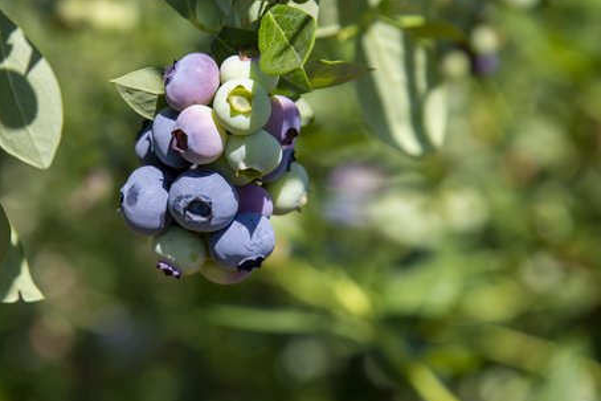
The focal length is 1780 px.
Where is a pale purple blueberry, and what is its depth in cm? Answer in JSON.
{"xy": [203, 200], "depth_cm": 37.7}
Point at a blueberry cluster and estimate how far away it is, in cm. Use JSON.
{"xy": [216, 170], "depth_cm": 38.7}
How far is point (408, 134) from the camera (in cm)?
51.0
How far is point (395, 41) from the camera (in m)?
0.508
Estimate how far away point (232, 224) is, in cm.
38.5
